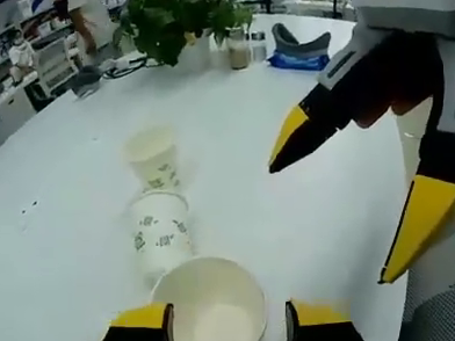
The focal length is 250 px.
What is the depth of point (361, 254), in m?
0.244
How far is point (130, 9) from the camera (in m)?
0.490
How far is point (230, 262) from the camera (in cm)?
15.7
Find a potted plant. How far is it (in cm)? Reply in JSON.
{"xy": [165, 19], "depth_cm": 49.1}
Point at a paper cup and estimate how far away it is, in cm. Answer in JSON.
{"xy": [149, 150], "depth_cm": 29.2}
